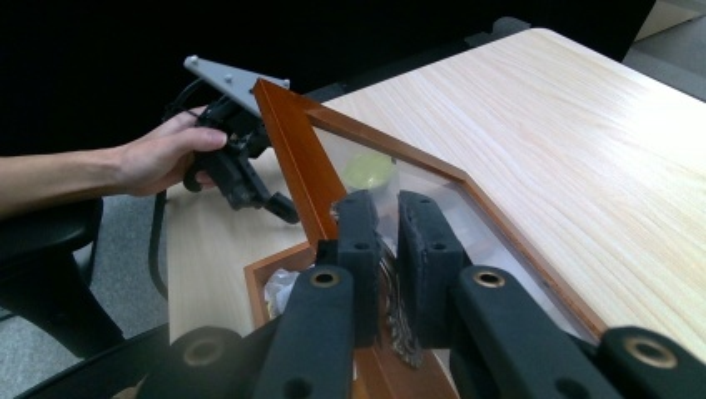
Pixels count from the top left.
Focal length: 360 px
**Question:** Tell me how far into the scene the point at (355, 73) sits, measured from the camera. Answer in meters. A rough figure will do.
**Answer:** 1.02

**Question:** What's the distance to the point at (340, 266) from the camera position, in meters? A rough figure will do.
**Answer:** 0.08

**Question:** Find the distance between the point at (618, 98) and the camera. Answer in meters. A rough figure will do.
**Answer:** 0.43

